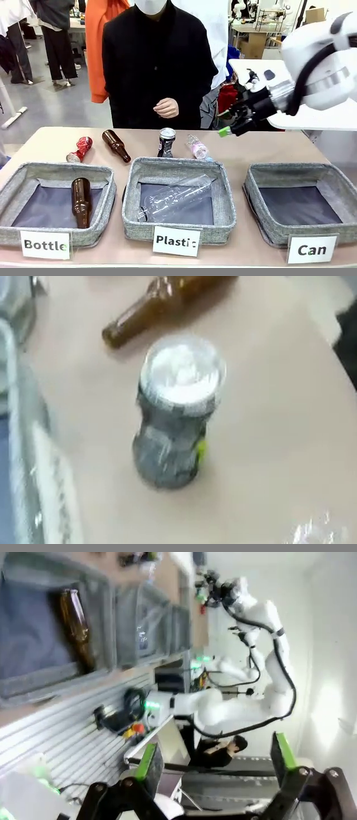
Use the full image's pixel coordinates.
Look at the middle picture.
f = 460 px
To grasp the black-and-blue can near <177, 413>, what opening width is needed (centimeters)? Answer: 4.9 centimeters
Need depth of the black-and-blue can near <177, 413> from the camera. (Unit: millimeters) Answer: 287 millimeters
